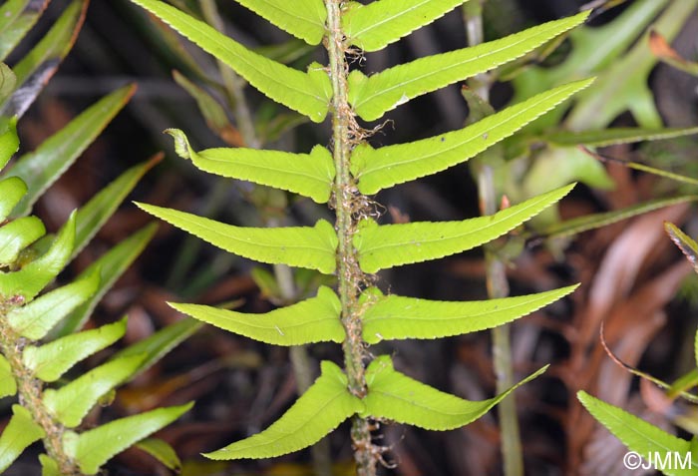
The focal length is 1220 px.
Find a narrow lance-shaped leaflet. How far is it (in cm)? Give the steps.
Position in the image: (445, 68)
Edges: (351, 102), (586, 16)
Span in the image = √((586 - 351)² + (102 - 16)²) = 250 px
Real span ≈ 5.0 cm
Depth = focal length · real span / span in the image = 1220 · 5.0 / 250 = 24.4 cm
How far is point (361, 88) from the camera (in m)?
0.248
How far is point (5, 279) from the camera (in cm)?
24.5
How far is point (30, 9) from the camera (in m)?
0.281
